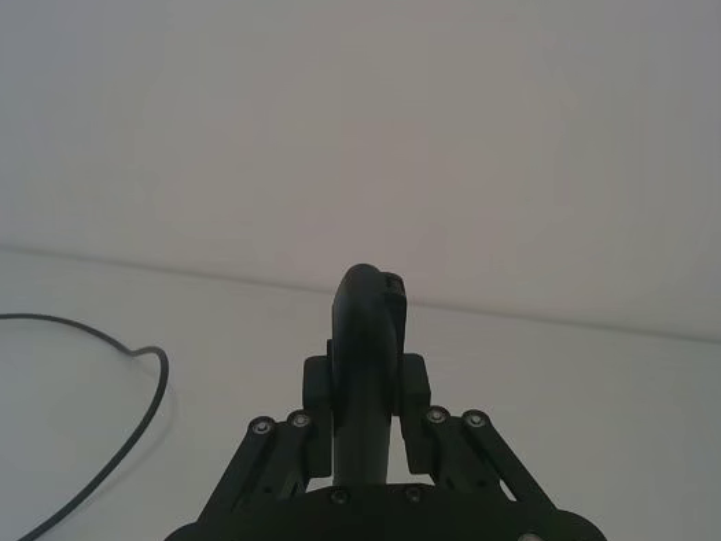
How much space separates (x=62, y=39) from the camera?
449mm

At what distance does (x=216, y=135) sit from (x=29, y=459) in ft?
0.936

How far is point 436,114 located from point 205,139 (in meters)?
0.199

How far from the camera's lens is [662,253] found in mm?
435

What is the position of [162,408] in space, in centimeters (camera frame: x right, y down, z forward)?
(-12.7, 8.9, 34.2)

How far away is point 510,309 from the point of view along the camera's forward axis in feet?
1.581

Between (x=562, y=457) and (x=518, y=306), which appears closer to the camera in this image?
(x=562, y=457)

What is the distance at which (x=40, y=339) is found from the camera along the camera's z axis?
0.389 meters

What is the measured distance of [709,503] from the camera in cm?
30.9

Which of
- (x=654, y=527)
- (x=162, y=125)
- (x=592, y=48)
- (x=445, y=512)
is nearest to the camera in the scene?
(x=445, y=512)

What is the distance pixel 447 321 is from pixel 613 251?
5.74 inches

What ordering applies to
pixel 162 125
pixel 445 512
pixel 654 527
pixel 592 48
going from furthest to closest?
1. pixel 162 125
2. pixel 592 48
3. pixel 654 527
4. pixel 445 512

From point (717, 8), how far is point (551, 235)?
0.602 feet

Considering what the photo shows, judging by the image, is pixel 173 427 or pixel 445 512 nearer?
pixel 445 512

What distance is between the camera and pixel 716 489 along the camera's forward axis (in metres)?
0.318

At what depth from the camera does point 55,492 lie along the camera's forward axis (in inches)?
11.27

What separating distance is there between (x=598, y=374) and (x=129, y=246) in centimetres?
43.5

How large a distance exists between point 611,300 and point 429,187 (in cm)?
18.3

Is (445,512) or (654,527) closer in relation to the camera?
(445,512)

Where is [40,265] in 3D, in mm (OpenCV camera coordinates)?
(-296, -4, 487)

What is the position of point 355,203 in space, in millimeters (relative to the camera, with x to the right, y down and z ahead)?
(-5, -57, 467)

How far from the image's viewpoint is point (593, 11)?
36.1 centimetres

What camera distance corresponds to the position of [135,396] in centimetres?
34.9
